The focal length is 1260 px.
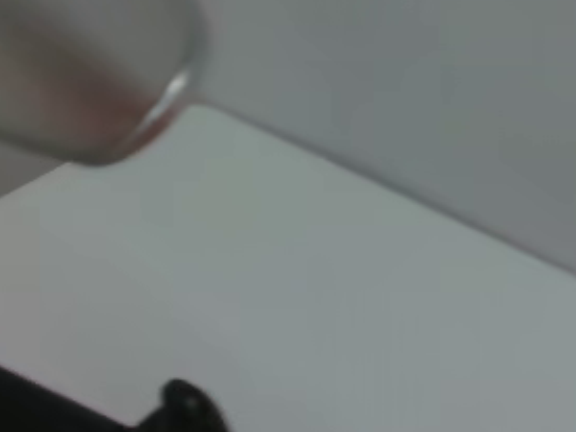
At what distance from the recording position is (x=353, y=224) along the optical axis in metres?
0.619

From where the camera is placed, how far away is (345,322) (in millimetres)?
561

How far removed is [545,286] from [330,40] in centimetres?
15.4

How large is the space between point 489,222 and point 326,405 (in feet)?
0.398

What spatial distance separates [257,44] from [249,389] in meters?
0.194

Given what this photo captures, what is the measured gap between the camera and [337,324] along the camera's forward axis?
56.1 centimetres

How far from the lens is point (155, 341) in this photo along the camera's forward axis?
0.576m

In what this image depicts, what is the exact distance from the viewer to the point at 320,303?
1.883 feet

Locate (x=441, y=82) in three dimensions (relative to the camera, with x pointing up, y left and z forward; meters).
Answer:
(0.058, -0.066, 0.545)

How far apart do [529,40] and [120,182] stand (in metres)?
0.280

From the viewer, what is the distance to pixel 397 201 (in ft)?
2.058

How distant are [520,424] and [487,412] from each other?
0.051 feet

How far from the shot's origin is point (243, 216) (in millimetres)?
644

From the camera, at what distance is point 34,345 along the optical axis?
0.593 meters

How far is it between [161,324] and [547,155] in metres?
0.191

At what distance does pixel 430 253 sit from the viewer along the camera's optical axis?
588 millimetres

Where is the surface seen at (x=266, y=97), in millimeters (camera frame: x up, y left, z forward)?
(63, 12, 674)

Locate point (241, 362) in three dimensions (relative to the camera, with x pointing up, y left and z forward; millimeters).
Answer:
(-62, 19, 553)
